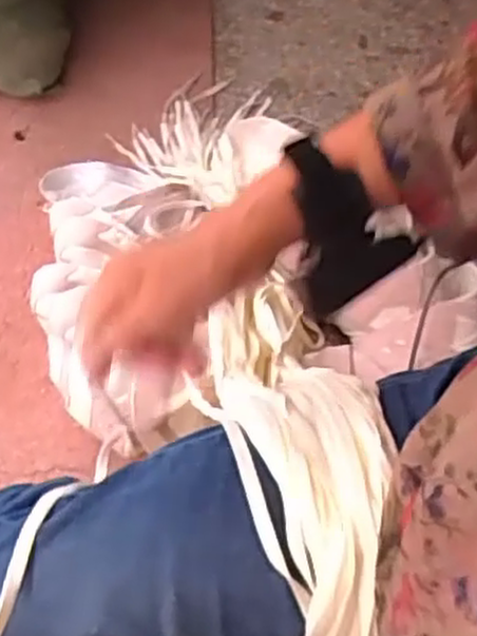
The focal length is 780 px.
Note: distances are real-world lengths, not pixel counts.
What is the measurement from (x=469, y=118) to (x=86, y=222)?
550 mm

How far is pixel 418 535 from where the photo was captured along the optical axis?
1.211 feet

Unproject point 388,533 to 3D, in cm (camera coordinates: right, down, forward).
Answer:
(7.4, 10.5, 41.9)

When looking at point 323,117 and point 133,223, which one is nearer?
point 133,223

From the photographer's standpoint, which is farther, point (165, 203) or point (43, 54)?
point (43, 54)

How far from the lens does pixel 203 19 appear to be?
1.312m

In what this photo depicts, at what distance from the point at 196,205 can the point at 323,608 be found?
583mm

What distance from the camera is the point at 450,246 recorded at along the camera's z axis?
0.458m

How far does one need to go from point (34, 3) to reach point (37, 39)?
0.053 meters

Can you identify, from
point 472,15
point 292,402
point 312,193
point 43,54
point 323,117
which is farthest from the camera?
point 472,15

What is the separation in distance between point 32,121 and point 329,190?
81.3 cm

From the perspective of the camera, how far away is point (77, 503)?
0.464 m

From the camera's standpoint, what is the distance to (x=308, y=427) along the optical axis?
0.468 meters

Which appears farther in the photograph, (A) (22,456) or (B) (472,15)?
(B) (472,15)

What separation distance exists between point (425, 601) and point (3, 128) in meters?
0.943

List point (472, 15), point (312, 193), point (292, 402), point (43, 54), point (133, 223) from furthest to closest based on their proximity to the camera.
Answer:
point (472, 15)
point (43, 54)
point (133, 223)
point (292, 402)
point (312, 193)

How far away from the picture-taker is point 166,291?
1.360ft

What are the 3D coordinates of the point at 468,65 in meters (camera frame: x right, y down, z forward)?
(0.110, -0.122, 0.370)

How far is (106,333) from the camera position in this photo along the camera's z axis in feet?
1.381

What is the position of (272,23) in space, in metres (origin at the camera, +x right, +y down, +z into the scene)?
(0.060, -0.508, 1.288)

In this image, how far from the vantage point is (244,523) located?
0.445m

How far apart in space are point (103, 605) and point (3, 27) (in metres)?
0.831

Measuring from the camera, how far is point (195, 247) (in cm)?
40.6
